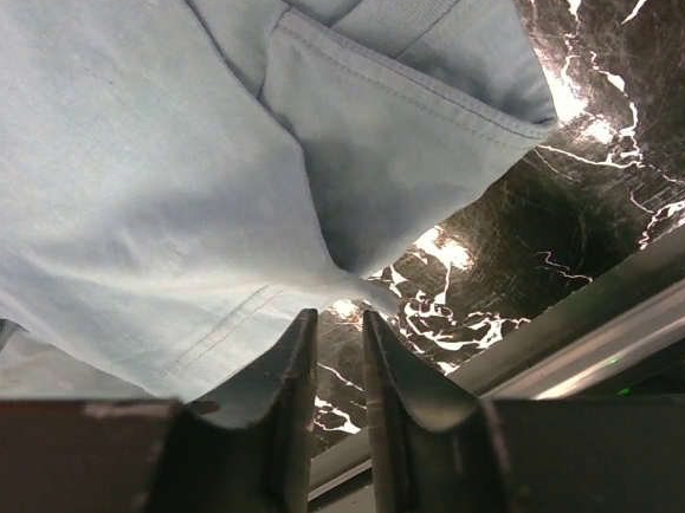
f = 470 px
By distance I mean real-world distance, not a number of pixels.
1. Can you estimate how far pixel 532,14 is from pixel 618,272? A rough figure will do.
My estimate is 11 centimetres.
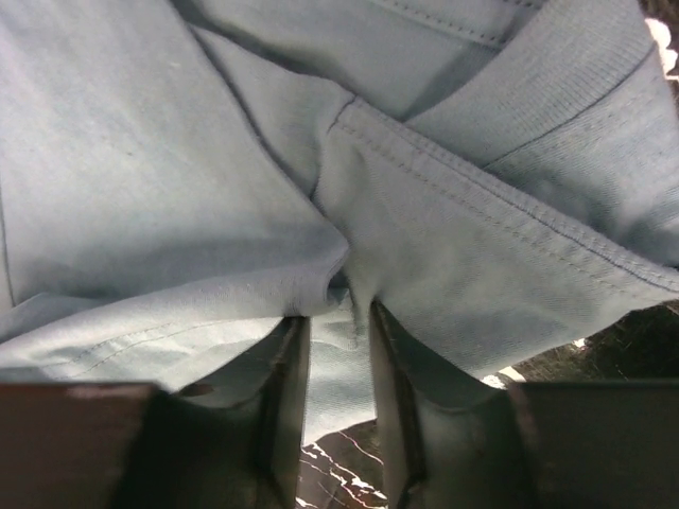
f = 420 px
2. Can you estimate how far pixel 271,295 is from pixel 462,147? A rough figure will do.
My estimate is 7 centimetres.
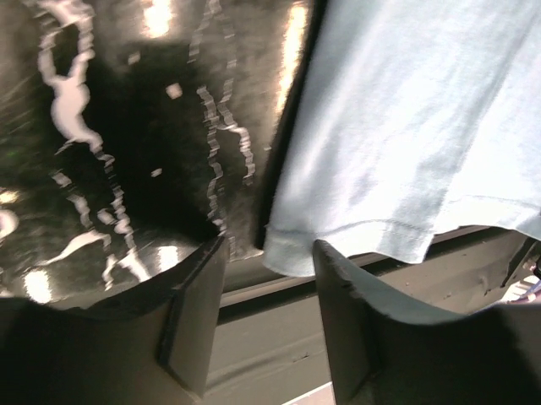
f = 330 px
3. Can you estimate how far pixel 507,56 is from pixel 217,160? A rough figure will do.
My estimate is 16 centimetres.
